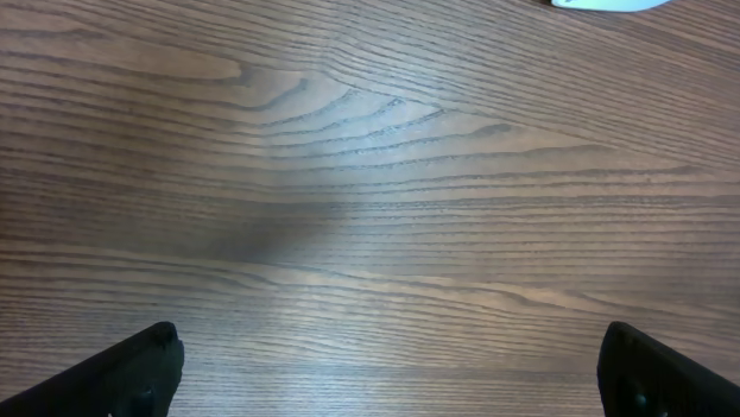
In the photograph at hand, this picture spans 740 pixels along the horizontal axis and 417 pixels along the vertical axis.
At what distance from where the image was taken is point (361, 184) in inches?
10.20

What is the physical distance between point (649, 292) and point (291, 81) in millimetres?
347

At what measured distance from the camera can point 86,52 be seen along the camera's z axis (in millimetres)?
209

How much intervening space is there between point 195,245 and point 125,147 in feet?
0.23

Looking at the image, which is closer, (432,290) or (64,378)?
(64,378)

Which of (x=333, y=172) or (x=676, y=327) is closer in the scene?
(x=333, y=172)

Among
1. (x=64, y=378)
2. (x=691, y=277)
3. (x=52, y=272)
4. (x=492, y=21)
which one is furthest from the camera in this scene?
(x=691, y=277)

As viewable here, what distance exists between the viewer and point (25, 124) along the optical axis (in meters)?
0.21

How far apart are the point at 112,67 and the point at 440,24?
0.650 ft

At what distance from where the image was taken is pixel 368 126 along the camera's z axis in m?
0.25

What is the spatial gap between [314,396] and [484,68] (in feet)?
0.86

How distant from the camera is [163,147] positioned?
22.7 centimetres

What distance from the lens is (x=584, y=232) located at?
1.017 feet

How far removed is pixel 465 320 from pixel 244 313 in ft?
0.54

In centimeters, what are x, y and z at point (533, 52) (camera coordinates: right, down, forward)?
(11.6, -11.0, 27.1)

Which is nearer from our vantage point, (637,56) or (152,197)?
(152,197)

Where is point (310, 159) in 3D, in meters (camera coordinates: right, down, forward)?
(-0.038, -0.031, 0.248)

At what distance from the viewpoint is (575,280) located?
31.6 cm

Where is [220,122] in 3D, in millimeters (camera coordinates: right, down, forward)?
(-90, -51, 232)

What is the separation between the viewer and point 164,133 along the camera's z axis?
22.5cm

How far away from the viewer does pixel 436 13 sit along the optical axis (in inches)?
9.85

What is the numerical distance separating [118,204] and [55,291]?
0.210 ft

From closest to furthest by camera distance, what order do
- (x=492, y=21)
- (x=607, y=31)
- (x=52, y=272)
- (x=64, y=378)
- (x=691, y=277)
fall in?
(x=64, y=378) < (x=52, y=272) < (x=492, y=21) < (x=607, y=31) < (x=691, y=277)
